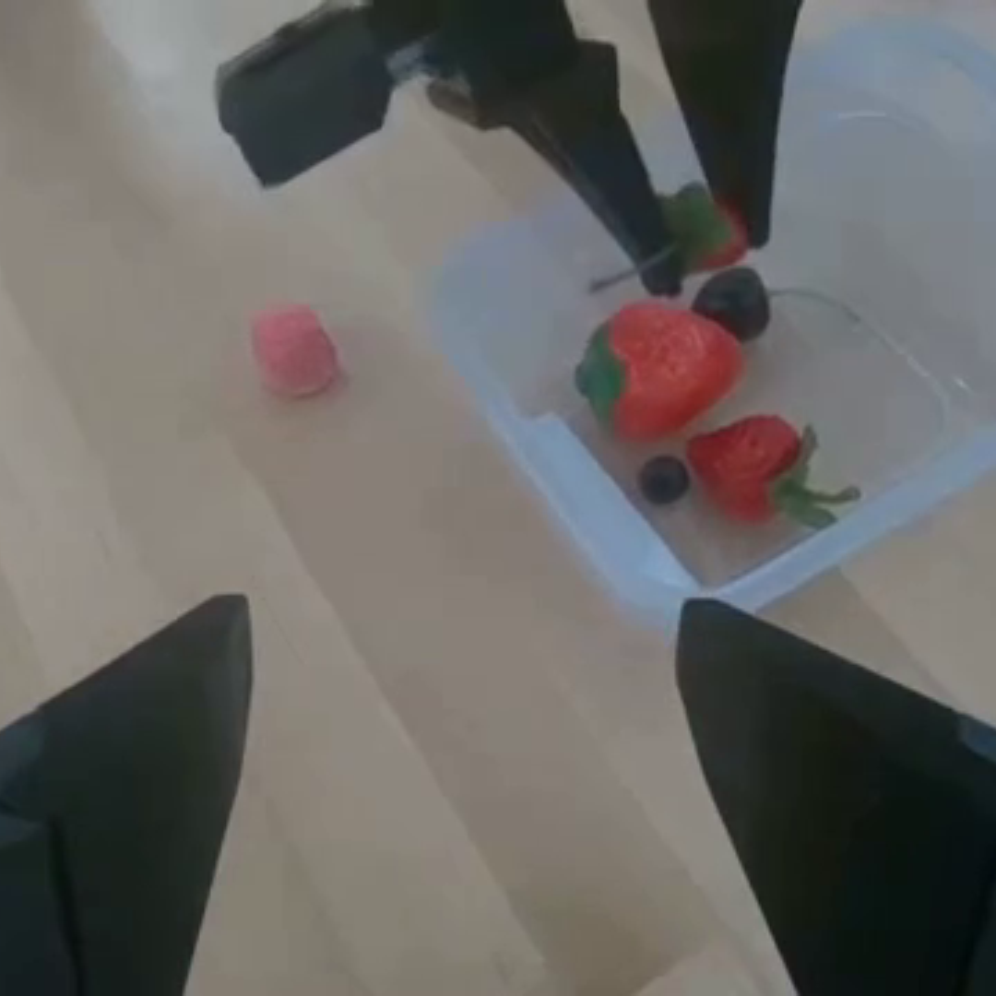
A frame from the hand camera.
fingertip advance needed to reach the small dark berry at pixel (665, 482) = 184mm
left or right from the fingertips to the red strawberry at pixel (659, 372) = right
the small dark berry at pixel (665, 482) sideways distance from gripper = 78mm to the right
